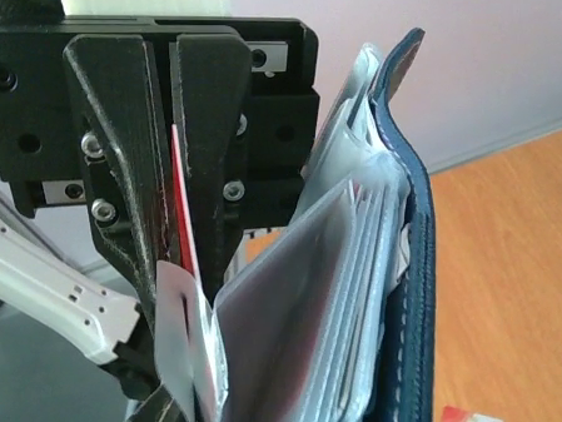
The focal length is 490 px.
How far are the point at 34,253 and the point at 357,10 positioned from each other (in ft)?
1.535

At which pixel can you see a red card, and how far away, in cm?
(177, 184), 10.1 cm

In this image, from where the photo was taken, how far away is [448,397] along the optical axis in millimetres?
478

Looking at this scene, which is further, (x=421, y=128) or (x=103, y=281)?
(x=103, y=281)

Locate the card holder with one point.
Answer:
[414, 311]

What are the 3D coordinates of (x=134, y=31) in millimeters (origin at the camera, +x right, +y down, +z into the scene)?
(-38, -46, 127)

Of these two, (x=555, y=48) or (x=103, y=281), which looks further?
(x=103, y=281)

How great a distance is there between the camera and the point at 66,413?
2.105 feet

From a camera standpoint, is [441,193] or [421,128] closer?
[441,193]

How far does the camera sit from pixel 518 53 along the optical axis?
67.8cm

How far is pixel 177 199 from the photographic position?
0.099 metres

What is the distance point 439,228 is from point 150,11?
0.546 meters

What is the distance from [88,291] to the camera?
0.469 m

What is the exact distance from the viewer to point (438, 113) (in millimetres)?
727

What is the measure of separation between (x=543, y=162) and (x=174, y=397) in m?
0.677

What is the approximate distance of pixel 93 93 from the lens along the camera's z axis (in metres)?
0.112

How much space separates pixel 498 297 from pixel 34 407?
0.627 metres

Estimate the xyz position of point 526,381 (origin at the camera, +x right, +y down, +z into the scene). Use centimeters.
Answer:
(23.2, 16.1, 46.2)

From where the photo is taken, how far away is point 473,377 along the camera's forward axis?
19.04 inches
